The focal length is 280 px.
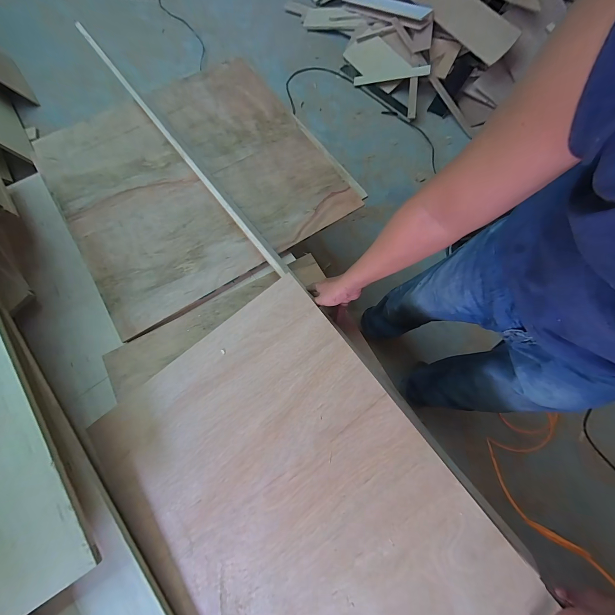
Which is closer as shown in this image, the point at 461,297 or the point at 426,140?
the point at 461,297

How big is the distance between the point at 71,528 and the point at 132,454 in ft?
0.462

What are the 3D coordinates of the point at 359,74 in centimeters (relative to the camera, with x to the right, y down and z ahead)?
(32.2, -142.8, 171.6)

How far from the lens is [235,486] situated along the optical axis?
0.562 m

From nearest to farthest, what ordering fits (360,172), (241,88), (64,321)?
(64,321), (241,88), (360,172)

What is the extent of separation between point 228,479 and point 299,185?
77.3 centimetres

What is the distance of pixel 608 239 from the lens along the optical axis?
0.687ft

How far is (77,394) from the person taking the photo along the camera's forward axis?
66.0 cm

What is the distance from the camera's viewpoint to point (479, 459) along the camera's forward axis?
101.5 cm

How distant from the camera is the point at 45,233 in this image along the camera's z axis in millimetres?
792

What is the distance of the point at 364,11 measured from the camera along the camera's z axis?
176.5cm

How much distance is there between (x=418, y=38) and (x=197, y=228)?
6.052 feet

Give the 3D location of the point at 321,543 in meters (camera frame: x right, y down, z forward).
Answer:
(0.027, 0.434, 0.514)

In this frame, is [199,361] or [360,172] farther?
[360,172]

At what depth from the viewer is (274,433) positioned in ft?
1.883

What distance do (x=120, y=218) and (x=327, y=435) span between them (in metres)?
0.792

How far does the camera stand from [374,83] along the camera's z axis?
1681mm

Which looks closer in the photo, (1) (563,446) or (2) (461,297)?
(2) (461,297)

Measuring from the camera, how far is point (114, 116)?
0.886 metres

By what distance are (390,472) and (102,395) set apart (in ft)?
2.171

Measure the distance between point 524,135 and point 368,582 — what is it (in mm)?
673

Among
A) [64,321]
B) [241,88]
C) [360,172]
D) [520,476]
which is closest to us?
[64,321]

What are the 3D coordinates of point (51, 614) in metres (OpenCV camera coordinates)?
(-0.461, 0.552, 0.502)
